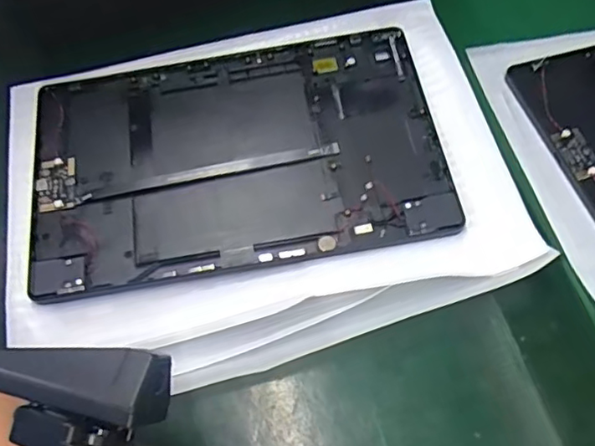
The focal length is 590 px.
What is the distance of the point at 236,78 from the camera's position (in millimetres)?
394

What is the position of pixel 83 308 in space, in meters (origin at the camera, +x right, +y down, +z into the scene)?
(-0.115, 0.046, 0.312)

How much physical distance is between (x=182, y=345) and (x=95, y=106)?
17.6cm

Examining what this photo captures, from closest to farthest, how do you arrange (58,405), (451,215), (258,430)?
(58,405) < (258,430) < (451,215)

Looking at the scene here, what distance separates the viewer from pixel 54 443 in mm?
216

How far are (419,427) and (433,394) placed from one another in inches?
0.73

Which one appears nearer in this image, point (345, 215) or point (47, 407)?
point (47, 407)

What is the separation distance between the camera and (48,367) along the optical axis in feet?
0.75

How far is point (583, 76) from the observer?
40.1cm

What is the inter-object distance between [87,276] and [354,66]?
0.21 metres

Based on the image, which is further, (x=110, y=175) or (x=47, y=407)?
(x=110, y=175)

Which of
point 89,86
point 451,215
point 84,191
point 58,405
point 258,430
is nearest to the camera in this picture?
point 58,405

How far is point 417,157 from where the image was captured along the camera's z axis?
0.35 meters

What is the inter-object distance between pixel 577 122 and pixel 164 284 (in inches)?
10.72

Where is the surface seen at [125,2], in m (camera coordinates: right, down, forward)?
(-0.121, -0.153, 0.438)

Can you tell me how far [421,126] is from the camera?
1.168 feet

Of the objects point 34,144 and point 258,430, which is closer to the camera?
point 258,430

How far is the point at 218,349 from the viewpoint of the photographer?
301 mm

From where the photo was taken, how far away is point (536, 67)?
40.4cm

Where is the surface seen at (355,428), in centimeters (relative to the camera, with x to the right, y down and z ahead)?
(2.9, 10.3, 28.6)

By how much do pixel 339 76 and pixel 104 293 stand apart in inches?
7.73

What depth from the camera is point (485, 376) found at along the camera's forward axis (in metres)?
0.29

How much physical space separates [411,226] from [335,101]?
0.330 ft
